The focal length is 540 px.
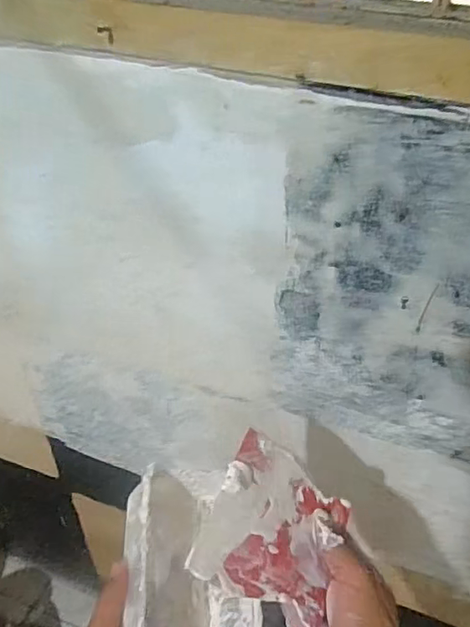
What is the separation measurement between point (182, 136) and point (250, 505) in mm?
340

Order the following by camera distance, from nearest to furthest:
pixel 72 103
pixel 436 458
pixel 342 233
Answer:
pixel 342 233, pixel 72 103, pixel 436 458

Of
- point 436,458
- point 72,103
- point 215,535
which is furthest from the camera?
point 436,458

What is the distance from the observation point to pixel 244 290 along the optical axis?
603 millimetres

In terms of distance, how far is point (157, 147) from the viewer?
1.775 feet

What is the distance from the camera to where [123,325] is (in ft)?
2.437

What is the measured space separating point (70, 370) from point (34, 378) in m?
0.078

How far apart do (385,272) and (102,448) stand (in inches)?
23.09

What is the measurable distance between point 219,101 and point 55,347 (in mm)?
483

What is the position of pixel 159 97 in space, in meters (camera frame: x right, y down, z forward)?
(-0.069, -0.198, 0.501)

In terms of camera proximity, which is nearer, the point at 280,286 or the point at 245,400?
the point at 280,286

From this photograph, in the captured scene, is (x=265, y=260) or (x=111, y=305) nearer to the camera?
(x=265, y=260)

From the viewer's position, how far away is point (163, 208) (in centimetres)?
59.2

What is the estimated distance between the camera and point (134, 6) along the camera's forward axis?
458mm

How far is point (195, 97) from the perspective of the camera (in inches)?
19.10

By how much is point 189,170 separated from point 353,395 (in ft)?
1.028

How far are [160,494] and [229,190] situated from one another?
0.966ft

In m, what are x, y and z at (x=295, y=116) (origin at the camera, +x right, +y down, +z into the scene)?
(0.051, -0.166, 0.459)

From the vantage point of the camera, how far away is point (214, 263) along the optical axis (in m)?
0.603

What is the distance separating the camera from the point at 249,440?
1.437 ft

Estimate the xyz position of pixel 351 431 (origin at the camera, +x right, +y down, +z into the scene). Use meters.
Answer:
(0.147, 0.148, 0.669)

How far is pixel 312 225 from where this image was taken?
1.686 feet

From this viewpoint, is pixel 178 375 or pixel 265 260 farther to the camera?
pixel 178 375
